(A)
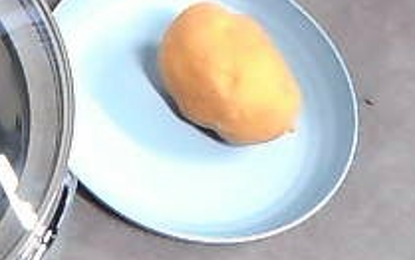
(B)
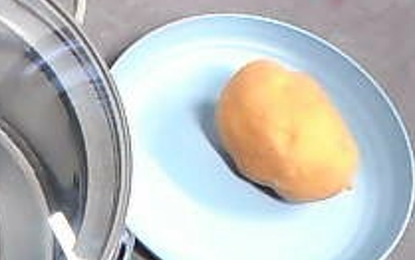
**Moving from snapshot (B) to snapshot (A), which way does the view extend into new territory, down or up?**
down

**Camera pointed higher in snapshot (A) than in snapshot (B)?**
no

